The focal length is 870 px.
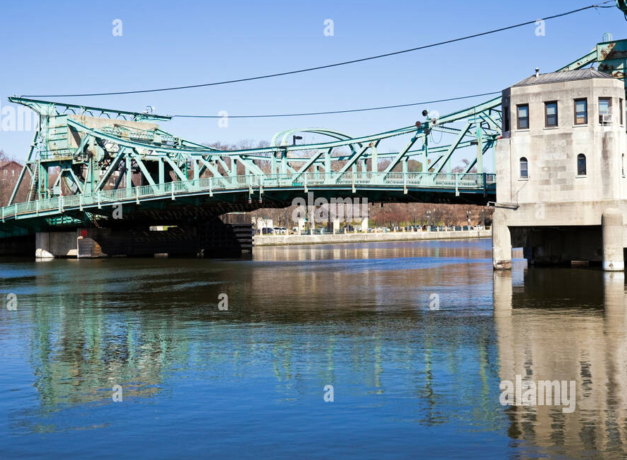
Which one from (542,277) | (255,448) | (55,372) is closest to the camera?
(255,448)

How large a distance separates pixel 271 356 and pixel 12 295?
96.4 feet

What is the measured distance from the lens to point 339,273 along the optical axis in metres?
64.6

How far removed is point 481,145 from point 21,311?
4654cm

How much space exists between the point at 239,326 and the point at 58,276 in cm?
3934

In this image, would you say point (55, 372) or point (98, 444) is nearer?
point (98, 444)

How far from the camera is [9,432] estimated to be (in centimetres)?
1584

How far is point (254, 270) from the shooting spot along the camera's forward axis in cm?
7300

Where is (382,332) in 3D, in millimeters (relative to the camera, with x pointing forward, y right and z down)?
(28972, 2329, 3442)

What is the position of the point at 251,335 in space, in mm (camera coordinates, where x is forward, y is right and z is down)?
(28958, -2061, 3549)

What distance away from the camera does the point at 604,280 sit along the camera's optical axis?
159 feet

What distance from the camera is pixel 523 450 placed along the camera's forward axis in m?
13.7

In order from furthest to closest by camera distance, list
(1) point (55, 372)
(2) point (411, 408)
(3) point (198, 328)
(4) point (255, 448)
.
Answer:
(3) point (198, 328) > (1) point (55, 372) > (2) point (411, 408) > (4) point (255, 448)

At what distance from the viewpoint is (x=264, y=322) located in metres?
32.9

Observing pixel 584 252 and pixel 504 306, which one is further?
pixel 584 252

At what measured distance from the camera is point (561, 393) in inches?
700

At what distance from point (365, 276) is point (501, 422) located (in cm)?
4523

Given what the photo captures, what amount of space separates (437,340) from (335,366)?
539cm

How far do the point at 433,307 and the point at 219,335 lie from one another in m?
11.1

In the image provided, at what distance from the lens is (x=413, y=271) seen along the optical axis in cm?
6570

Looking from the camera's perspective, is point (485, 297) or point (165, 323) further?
point (485, 297)

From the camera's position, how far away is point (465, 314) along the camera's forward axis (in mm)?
33814

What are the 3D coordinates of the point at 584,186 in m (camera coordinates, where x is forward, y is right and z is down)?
(55.02, 17.29, -2.81)
